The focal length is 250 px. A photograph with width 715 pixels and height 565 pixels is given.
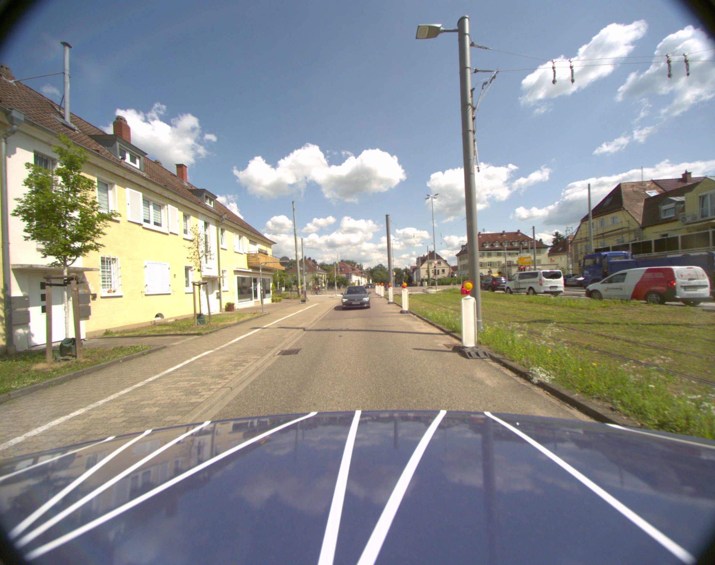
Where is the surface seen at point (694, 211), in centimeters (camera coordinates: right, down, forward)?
(2972, -652, 2226)

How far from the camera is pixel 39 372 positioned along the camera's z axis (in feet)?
16.5

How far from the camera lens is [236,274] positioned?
18677mm

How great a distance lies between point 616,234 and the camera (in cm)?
3025

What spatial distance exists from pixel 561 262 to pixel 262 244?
89.9 meters

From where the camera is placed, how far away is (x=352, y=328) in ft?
30.4

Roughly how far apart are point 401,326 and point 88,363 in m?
8.69

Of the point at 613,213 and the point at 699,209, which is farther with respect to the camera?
the point at 613,213

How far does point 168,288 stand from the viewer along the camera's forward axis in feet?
39.4

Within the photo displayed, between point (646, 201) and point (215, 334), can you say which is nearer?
point (215, 334)

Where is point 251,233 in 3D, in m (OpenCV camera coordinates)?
(-9.02, -4.35, 21.04)

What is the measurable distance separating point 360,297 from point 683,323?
1277cm

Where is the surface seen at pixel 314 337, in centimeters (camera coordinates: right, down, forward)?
(-149, 173, 836)

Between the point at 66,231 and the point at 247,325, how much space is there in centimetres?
641

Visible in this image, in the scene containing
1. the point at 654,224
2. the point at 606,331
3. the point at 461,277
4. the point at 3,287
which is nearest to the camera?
the point at 3,287

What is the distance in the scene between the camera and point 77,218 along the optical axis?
17.5 feet

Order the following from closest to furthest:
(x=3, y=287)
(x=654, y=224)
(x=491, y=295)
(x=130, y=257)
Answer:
1. (x=3, y=287)
2. (x=130, y=257)
3. (x=491, y=295)
4. (x=654, y=224)

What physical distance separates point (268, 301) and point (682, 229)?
122ft

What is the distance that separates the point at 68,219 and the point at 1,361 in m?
4.49

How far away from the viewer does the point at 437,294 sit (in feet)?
95.2

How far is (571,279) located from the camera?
1172 inches

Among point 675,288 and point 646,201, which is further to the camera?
point 646,201

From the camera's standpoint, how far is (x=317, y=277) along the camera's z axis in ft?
259
